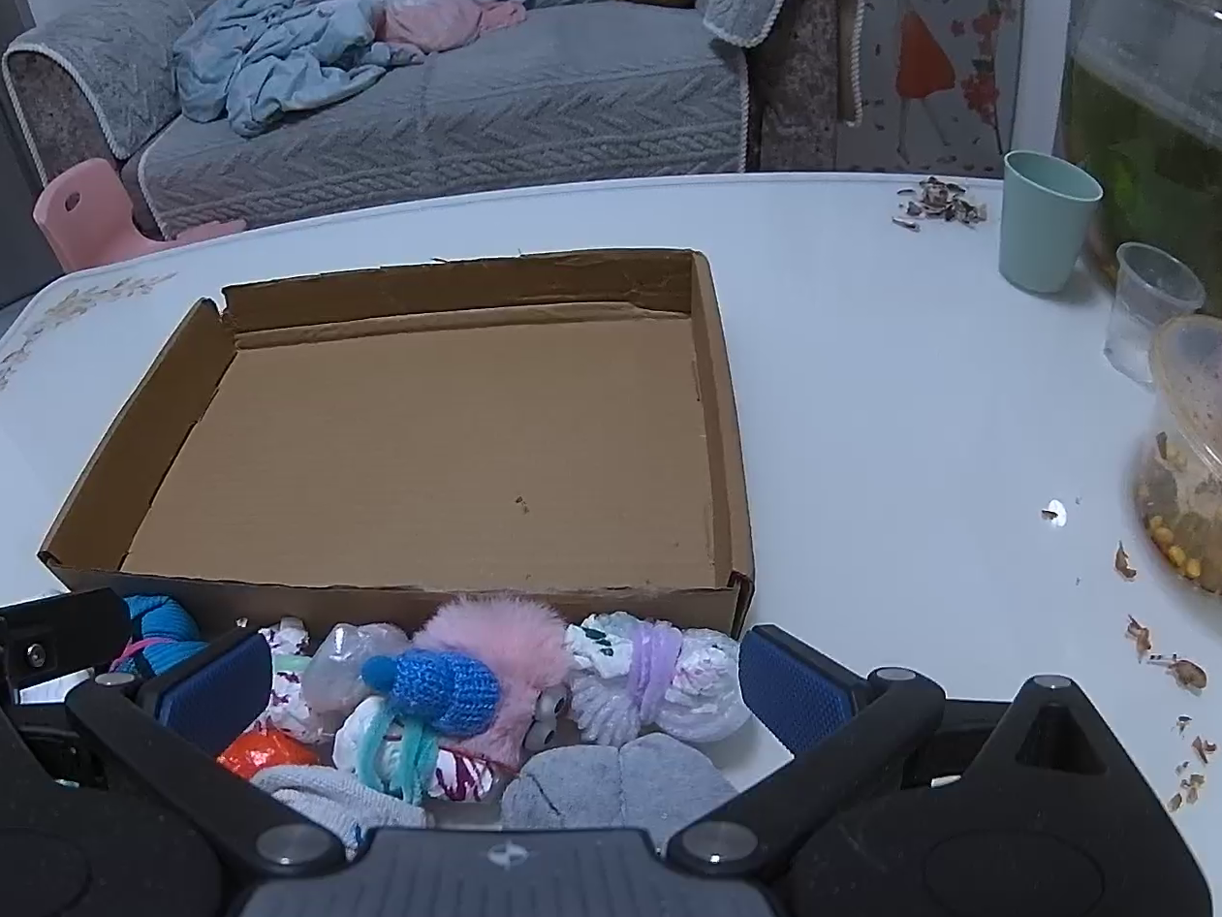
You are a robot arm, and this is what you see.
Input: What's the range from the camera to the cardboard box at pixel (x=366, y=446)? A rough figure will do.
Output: 379 mm
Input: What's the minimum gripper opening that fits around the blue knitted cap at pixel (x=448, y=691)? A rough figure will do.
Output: 24 mm
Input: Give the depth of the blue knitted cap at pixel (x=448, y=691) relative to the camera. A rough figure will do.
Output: 227 mm
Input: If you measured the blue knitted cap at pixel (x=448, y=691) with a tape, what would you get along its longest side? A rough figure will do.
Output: 44 mm
